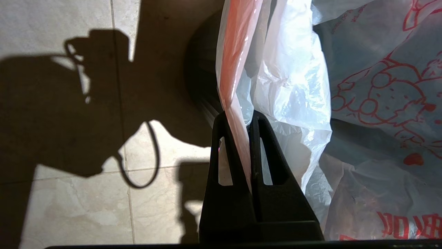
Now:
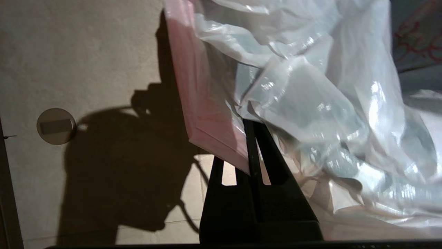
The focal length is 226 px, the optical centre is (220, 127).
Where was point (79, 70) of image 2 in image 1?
out of view
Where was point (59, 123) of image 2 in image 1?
out of view
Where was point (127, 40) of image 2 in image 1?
out of view
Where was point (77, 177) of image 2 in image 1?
out of view
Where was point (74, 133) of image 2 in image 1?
out of view
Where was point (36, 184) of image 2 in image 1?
out of view
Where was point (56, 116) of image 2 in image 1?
out of view
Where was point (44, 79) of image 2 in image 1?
out of view
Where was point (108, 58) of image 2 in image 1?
out of view
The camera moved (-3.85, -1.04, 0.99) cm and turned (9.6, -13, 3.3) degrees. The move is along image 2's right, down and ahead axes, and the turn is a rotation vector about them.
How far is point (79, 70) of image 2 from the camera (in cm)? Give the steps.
In image 1: out of view, so can't triangulate
Estimated depth ≈ 34.9 cm
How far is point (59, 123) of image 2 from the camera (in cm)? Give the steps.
In image 1: out of view, so can't triangulate
Estimated depth ≈ 35.2 cm
